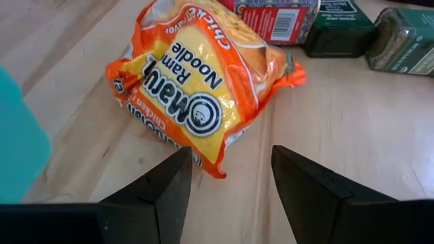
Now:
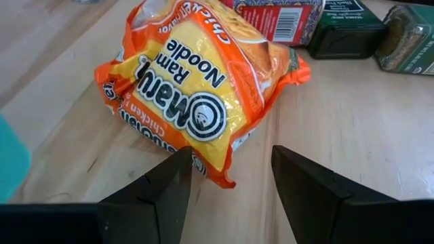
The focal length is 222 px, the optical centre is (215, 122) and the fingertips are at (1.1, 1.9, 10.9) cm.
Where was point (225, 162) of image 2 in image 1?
[218, 156]
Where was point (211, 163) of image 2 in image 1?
[206, 155]
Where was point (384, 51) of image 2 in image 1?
[374, 51]
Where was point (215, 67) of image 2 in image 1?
[214, 70]
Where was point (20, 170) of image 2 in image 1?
[43, 155]
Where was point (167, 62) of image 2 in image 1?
[171, 63]
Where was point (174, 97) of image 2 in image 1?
[176, 96]
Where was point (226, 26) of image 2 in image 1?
[227, 31]
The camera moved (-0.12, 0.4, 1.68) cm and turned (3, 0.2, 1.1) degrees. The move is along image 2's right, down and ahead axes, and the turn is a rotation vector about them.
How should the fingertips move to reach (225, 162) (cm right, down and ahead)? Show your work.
Same point in image 1: (218, 156)
Lens distortion: small
Without the rotation = (218, 156) rotated by (-3, -0.2, -1.1) degrees = (218, 168)
Parallax in x = 218 − 225 = -7 px, too small to triangulate
Depth by eye ≈ 10.8 cm
Right of the camera = (x − centre x) × depth / focal length = (225 − 215) × 10.8 / 222 = 0.5 cm
Down from the camera = (y − centre y) × depth / focal length = (162 − 122) × 10.8 / 222 = 1.9 cm
From the fingertips = (right, down, depth) − fingertips = (0.5, 1.9, 10.8) − (1.1, 1.9, 10.9) = (-0.6, 0.0, -0.1) cm
Between the fingers? yes
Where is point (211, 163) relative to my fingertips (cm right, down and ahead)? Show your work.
Same point in image 1: (206, 155)
Lens distortion: small
Without the rotation = (206, 155) rotated by (-3, -0.2, -1.1) degrees = (206, 167)
Parallax in x = 206 − 211 = -5 px, too small to triangulate
Depth by eye ≈ 10.9 cm
Right of the camera = (x − centre x) × depth / focal length = (211 − 215) × 10.9 / 222 = -0.2 cm
Down from the camera = (y − centre y) × depth / focal length = (163 − 122) × 10.9 / 222 = 2.0 cm
From the fingertips = (right, down, depth) − fingertips = (-0.2, 2.0, 10.9) − (1.1, 1.9, 10.9) = (-1.3, 0.1, 0.0) cm
Between the fingers? yes
